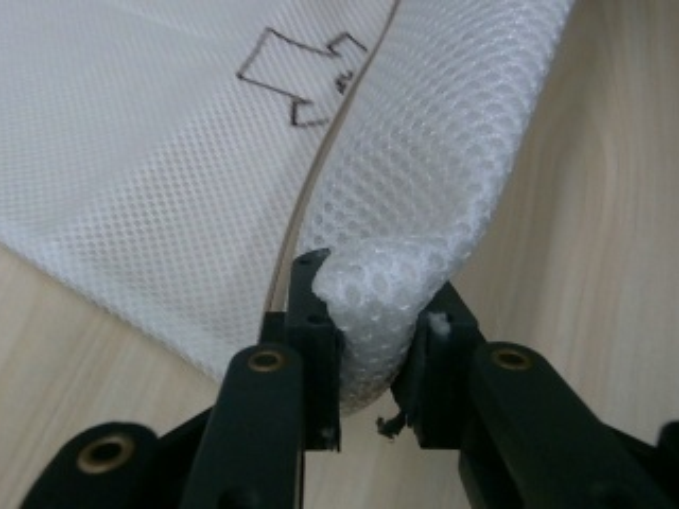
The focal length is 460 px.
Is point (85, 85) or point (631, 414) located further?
point (85, 85)

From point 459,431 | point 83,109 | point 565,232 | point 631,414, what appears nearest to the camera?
point 459,431

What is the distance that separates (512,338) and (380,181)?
3.81 inches

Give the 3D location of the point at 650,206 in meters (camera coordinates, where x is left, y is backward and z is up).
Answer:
(-0.126, -0.190, 0.019)

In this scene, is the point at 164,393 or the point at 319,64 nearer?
the point at 164,393

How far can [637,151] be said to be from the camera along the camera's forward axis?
201mm

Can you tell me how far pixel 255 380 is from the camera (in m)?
0.065

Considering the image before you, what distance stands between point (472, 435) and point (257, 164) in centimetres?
16.1

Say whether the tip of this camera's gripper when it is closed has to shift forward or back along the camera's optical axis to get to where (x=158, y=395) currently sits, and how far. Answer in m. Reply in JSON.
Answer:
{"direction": "forward", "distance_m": 0.049}

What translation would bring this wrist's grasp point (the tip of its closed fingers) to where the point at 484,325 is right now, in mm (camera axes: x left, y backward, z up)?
(-48, -57, -19)

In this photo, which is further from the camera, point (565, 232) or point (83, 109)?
point (83, 109)

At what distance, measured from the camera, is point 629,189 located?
193mm

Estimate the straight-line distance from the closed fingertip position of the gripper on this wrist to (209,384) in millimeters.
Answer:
83

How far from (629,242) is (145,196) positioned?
200 mm

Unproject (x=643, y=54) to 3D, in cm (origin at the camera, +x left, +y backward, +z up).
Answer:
(-14.6, -22.5, 9.6)

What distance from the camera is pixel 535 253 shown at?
0.183 metres

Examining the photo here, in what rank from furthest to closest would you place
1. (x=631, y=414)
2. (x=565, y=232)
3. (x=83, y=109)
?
(x=83, y=109) > (x=565, y=232) > (x=631, y=414)

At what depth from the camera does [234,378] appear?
6.5 cm

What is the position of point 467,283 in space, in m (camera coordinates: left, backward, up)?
(-0.049, -0.178, -0.011)

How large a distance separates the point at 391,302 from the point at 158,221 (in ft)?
0.468

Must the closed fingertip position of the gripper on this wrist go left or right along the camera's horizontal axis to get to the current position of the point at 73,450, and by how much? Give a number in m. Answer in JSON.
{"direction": "left", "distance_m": 0.038}

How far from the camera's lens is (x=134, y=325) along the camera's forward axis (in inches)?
6.88

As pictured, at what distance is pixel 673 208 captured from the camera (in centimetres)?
18.9

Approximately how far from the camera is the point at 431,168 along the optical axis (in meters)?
0.096

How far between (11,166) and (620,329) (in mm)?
268

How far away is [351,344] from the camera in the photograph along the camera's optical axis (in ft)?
0.278

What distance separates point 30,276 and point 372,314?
0.169 meters
